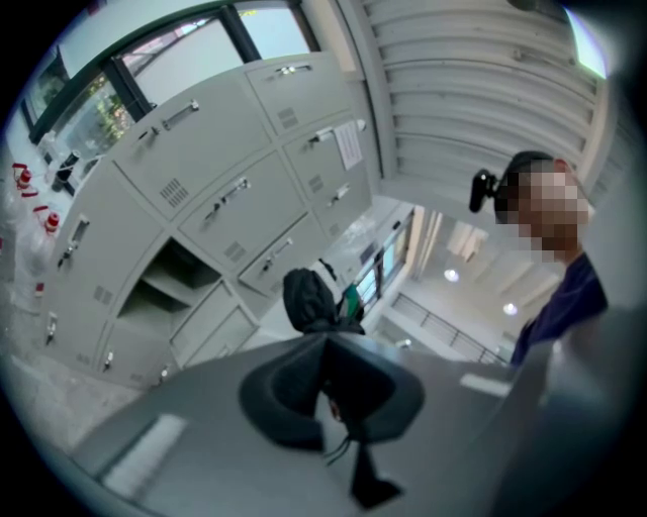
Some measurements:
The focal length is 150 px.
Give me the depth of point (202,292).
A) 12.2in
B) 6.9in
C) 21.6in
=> C
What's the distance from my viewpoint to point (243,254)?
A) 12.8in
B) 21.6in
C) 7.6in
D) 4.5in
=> B
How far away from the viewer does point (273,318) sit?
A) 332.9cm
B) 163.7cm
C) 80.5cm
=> C
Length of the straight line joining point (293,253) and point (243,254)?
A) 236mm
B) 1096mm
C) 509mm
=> A
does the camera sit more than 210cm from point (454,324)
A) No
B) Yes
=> B
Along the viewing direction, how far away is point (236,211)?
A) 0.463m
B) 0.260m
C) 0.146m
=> A
